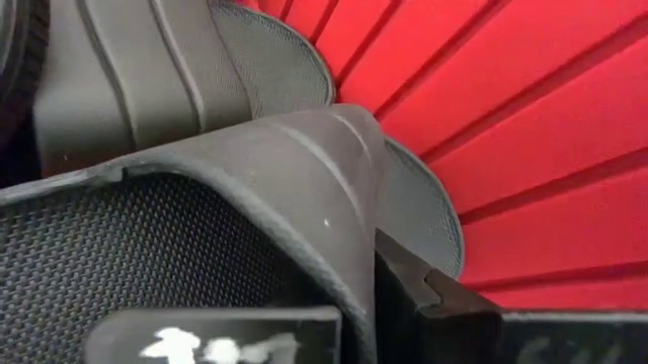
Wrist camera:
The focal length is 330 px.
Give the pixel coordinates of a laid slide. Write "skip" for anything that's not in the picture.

(143, 71)

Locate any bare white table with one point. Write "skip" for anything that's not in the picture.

skip

